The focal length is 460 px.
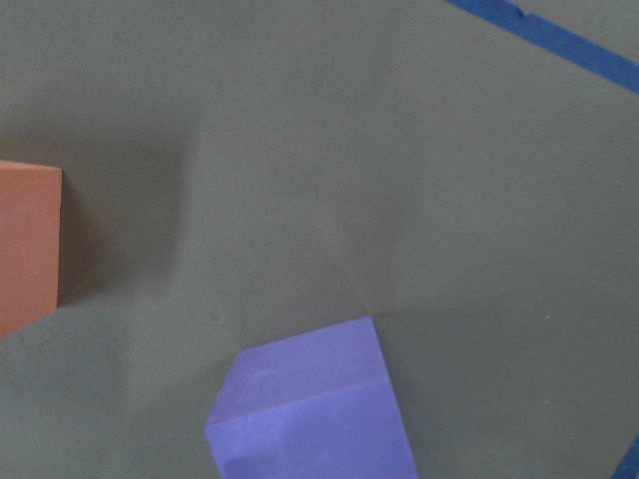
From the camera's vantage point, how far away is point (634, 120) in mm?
183

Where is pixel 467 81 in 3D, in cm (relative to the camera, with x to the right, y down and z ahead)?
(5.8, -6.3, 18.2)

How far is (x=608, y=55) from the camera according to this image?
0.179 metres

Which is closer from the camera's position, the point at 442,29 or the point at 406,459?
the point at 406,459

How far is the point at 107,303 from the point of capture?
0.202m

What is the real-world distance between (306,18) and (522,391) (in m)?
0.181

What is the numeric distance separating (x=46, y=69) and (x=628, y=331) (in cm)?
26.5

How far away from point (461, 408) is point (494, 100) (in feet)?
0.433

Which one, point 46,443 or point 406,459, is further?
point 46,443

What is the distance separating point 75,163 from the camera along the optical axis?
0.192 meters

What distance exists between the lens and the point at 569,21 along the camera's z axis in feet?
0.582

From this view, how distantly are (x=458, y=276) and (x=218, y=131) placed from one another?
117 millimetres

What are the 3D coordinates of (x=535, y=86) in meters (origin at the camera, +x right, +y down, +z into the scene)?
(0.085, -0.061, 0.182)

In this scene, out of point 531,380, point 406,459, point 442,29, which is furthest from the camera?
point 531,380

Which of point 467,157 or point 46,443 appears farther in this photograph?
point 46,443

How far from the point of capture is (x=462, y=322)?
19.9 cm

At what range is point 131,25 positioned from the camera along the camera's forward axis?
182 mm

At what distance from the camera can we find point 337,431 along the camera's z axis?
5.61 inches

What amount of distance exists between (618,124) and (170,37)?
181 mm

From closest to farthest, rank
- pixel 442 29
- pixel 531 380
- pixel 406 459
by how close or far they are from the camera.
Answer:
pixel 406 459
pixel 442 29
pixel 531 380

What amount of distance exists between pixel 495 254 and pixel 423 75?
0.079 meters

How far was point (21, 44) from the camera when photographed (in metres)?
0.185

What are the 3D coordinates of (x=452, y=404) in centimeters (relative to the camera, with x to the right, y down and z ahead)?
(5.9, 7.2, 20.5)
